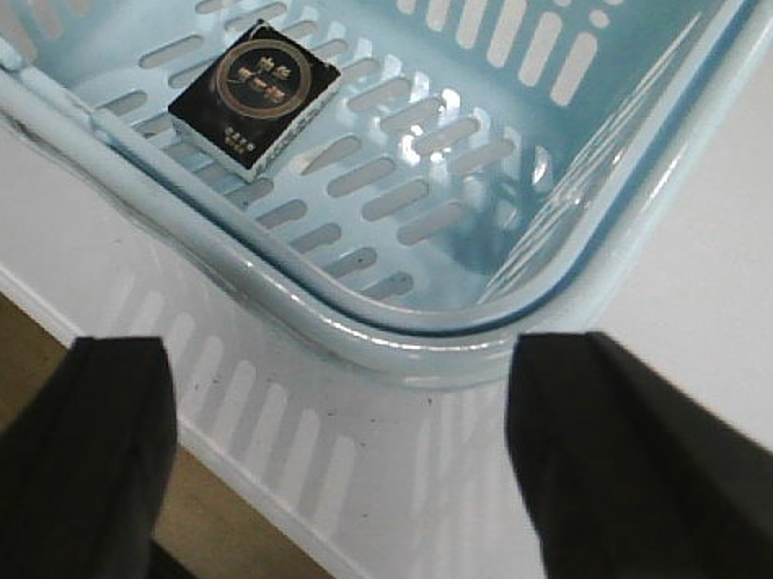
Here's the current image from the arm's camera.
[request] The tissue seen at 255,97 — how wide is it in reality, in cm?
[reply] Roughly 7.6 cm.
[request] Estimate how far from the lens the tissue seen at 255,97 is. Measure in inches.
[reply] Roughly 16.2 in.
